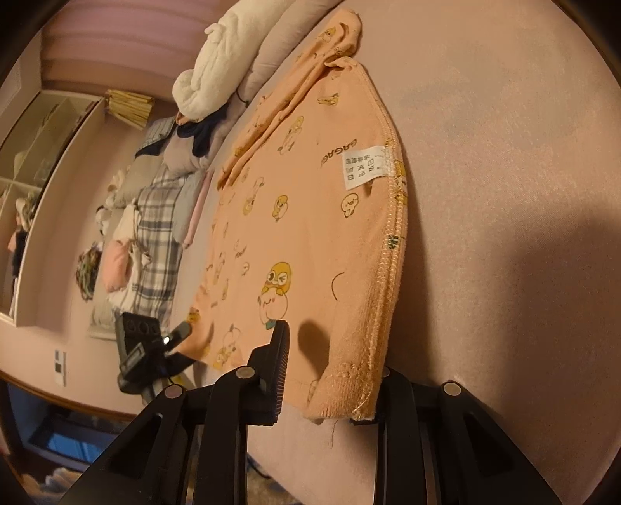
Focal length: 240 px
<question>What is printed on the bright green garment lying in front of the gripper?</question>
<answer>The garment is peach-orange, not green; it has cartoon characters on it.</answer>
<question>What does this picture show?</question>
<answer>A black gripper reaches toward an inside-out, peach-orange garment with a cartoon print on a pale surface, with piles of folded fabric and shelves in the background.</answer>
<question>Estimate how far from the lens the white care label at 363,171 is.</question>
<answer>It's 10 centimetres away.</answer>
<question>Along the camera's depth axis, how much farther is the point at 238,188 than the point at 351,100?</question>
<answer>19 centimetres behind.</answer>
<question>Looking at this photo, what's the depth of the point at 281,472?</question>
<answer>Roughly 11 centimetres from the viewpoint.</answer>
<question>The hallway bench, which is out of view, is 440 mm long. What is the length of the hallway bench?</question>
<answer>The hallway bench is 440 mm long.</answer>
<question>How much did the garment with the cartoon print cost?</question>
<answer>The photo doesn't show what the garment cost, so I can't tell.</answer>
